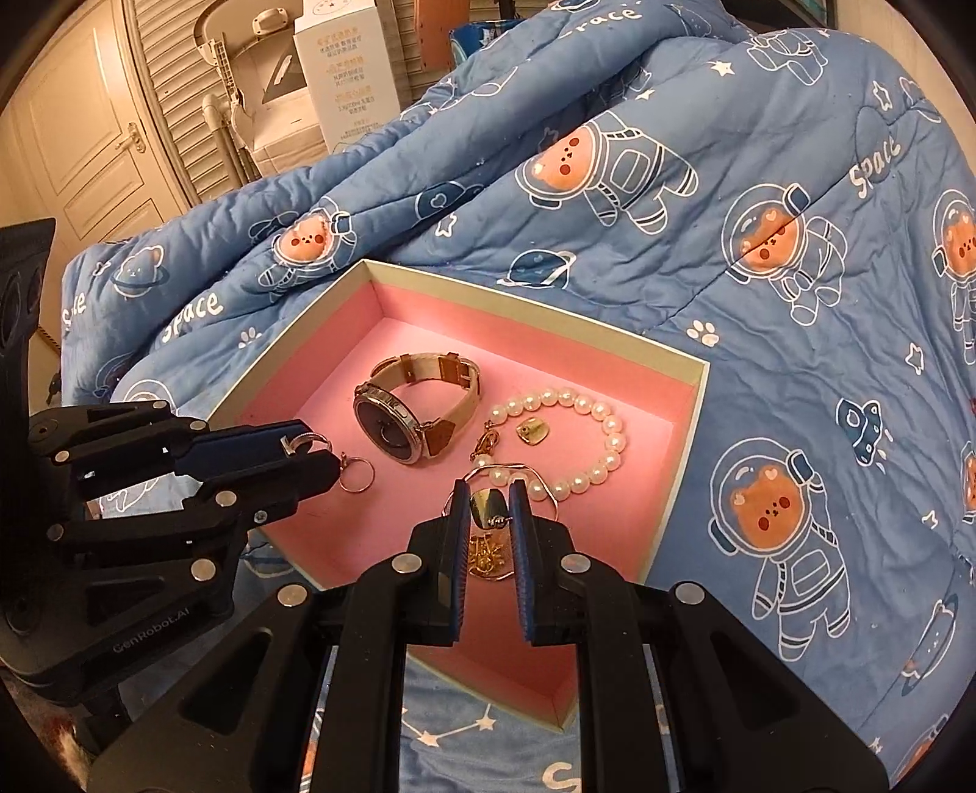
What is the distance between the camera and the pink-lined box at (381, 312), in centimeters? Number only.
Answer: 24
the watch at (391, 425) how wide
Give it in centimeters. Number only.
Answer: 6
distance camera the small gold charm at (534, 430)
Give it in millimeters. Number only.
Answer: 183
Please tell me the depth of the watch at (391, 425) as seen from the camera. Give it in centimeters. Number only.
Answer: 16
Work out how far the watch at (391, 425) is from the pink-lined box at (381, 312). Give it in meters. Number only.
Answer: 0.11
